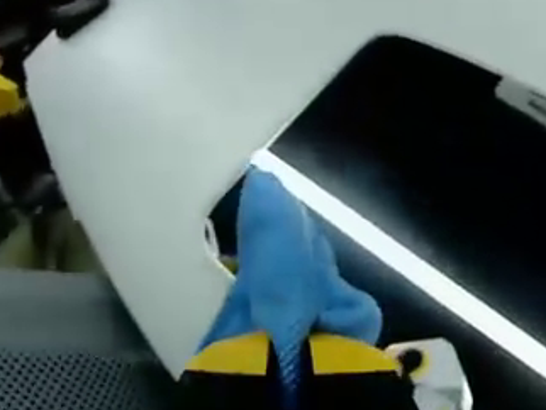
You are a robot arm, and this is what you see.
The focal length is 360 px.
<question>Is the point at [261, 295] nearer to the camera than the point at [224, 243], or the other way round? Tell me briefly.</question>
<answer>The nearer one is the point at [261, 295].</answer>
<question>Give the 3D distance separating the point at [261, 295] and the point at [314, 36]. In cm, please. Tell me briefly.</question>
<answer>About 17.7 cm apart.</answer>
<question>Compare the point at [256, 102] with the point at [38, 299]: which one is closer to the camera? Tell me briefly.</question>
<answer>Should be the point at [38, 299].</answer>
